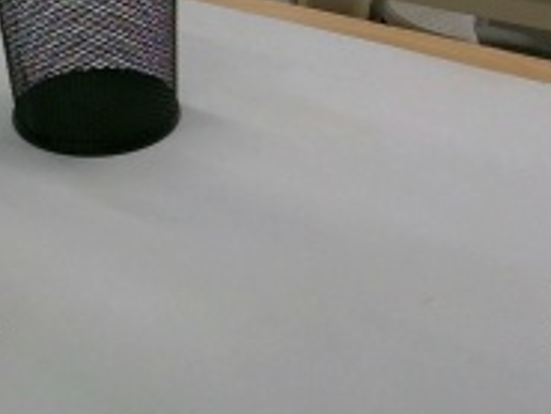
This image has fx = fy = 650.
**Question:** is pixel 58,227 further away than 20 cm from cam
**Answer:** Yes

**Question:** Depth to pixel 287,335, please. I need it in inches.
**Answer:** 8.4 in

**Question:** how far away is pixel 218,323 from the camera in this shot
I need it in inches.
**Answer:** 8.5 in

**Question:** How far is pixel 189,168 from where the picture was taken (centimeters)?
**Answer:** 28.9 cm

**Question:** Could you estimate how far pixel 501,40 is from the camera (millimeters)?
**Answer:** 2070 mm

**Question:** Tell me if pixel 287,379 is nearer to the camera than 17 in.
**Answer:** Yes

